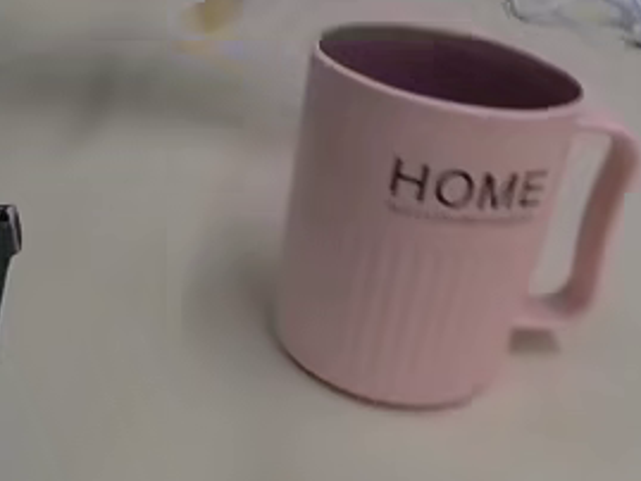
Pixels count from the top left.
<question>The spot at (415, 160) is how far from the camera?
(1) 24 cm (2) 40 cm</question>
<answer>(1)</answer>
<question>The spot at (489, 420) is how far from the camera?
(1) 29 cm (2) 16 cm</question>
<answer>(1)</answer>
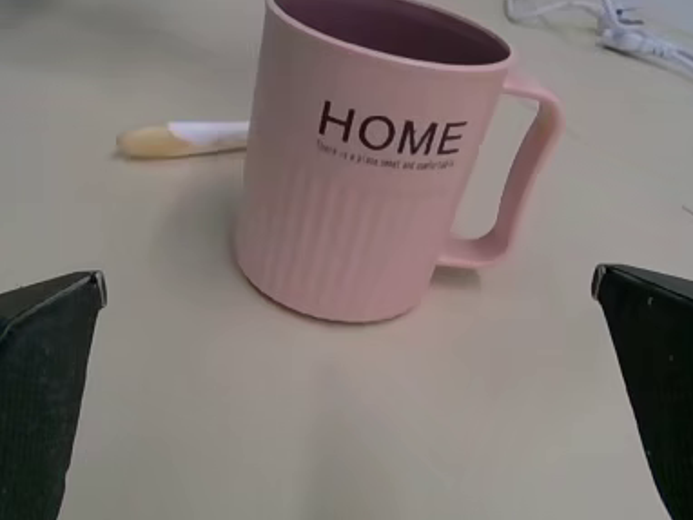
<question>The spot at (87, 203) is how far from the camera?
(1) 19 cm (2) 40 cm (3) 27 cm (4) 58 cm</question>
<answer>(3)</answer>
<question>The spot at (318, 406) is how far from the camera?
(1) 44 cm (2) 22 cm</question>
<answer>(2)</answer>
